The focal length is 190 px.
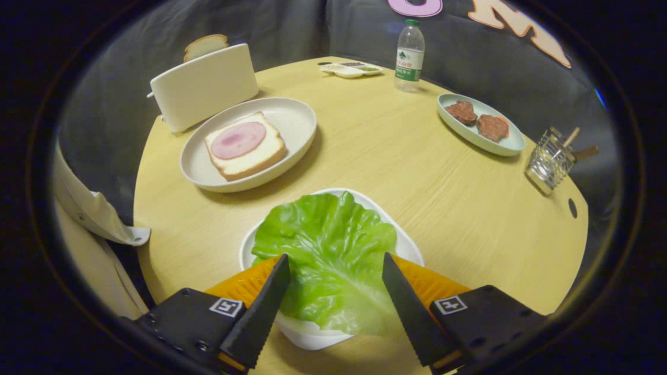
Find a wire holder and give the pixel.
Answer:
[550, 164]

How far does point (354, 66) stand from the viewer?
1.570 feet

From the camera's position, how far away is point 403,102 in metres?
0.345

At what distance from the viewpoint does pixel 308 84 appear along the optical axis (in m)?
0.422

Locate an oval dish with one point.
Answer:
[513, 143]

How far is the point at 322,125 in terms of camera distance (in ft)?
0.969

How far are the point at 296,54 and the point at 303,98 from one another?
67.4cm

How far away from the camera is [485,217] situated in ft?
0.577

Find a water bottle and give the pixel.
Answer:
(410, 55)

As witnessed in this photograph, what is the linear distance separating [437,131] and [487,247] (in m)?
0.224

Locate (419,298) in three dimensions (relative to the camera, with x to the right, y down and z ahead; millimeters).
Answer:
(44, 67, 78)

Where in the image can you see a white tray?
[407,246]

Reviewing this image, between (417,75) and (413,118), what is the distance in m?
0.160

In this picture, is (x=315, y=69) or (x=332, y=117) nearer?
(x=332, y=117)

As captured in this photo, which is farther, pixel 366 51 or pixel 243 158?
pixel 366 51

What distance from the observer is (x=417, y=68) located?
32.1 cm

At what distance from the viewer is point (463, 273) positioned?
0.139m

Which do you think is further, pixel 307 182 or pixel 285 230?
pixel 307 182

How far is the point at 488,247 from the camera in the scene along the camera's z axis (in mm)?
151

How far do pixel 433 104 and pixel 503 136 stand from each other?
17.4 centimetres

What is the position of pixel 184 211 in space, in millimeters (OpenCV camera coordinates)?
(-195, 37, 195)

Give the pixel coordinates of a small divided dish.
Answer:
[351, 69]

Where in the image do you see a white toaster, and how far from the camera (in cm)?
(203, 87), 26.2 cm
